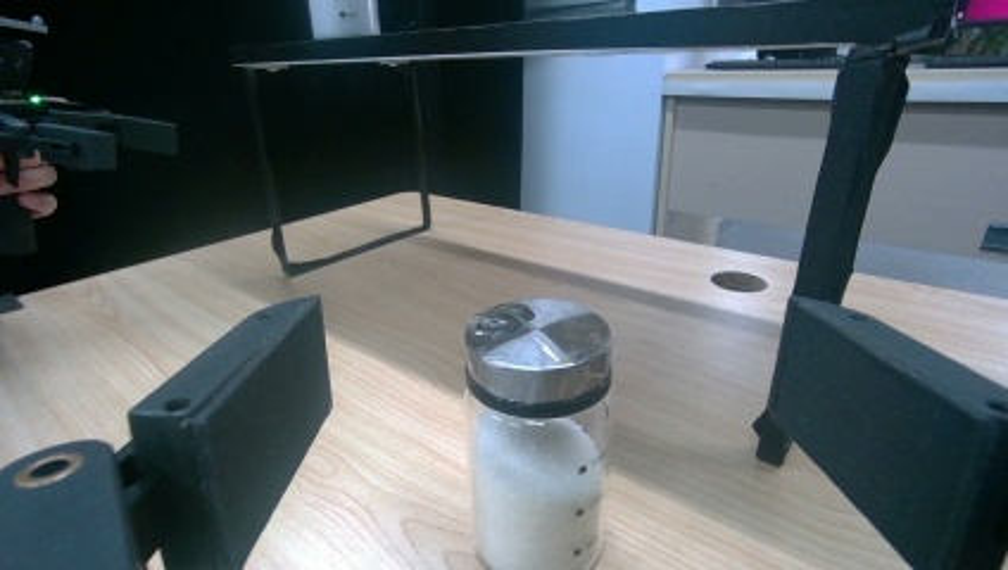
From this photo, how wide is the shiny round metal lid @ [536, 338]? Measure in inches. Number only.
2.3

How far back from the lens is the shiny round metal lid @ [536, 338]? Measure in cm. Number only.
22.8

